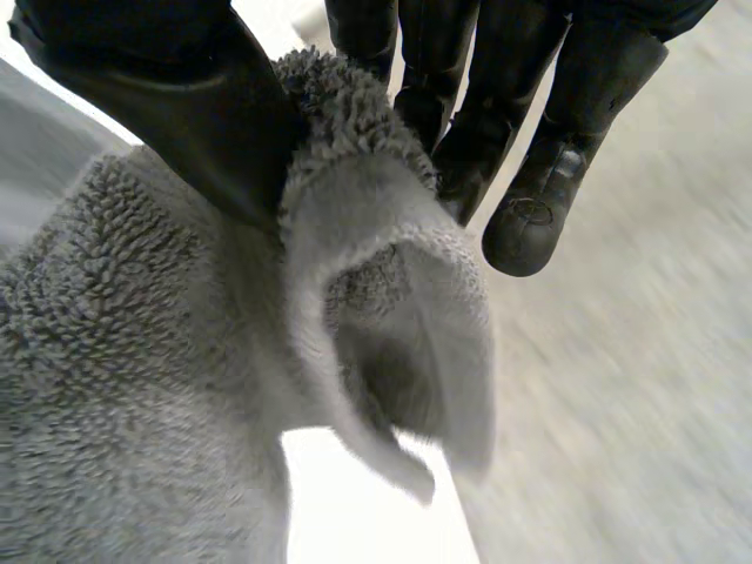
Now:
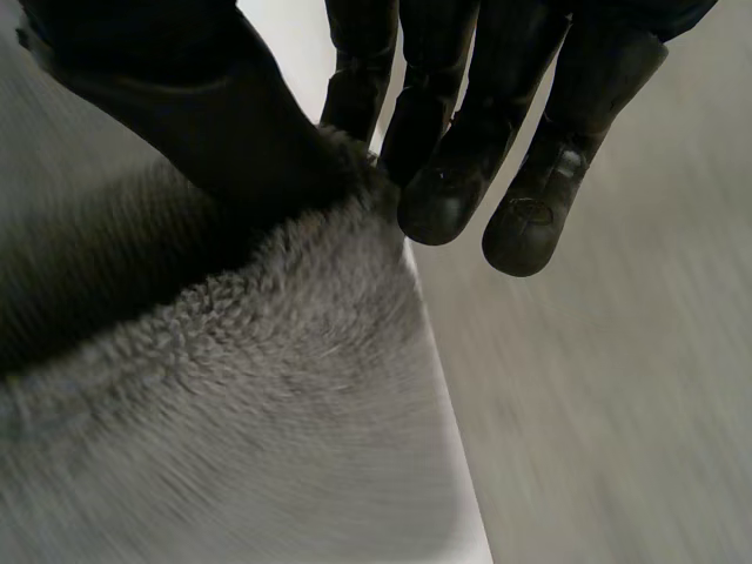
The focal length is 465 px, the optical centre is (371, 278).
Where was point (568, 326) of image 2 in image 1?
[540, 342]
